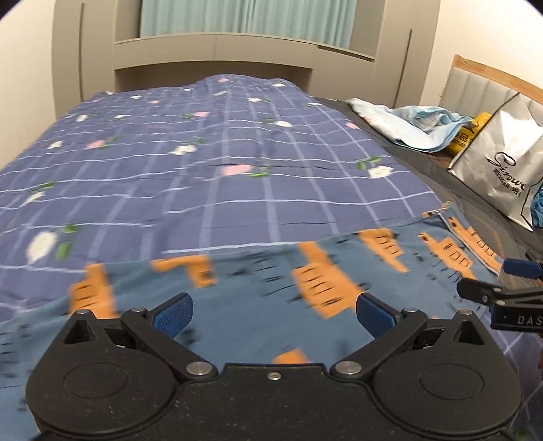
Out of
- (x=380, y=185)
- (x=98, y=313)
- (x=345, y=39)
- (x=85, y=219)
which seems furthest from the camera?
(x=345, y=39)

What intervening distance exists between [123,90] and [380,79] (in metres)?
1.866

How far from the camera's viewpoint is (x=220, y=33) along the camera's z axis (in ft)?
3.882

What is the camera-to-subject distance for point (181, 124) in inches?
20.80

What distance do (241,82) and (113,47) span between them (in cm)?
106.7

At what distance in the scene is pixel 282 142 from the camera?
449 mm

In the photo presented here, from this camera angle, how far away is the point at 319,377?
5.7 cm

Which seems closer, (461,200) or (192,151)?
(192,151)

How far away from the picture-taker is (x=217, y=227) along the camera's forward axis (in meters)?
0.244

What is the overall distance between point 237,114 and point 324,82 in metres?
1.295

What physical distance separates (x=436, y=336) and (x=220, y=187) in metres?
0.276

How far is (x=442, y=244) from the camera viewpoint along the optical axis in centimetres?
26.9

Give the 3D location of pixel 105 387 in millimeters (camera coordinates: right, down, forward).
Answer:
(-42, 38, 44)

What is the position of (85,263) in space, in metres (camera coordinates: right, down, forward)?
(-0.189, 0.028, 0.200)

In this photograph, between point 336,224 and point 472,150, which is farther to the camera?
point 472,150

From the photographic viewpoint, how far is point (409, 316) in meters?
0.086

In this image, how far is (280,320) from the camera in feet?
0.593

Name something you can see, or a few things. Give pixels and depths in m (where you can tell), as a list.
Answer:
- beige headboard (214, 51): 1.252 m
- purple checked quilt (204, 153): 0.389 m
- silver bag (502, 163)
- light blue cloth (407, 126): 0.828 m
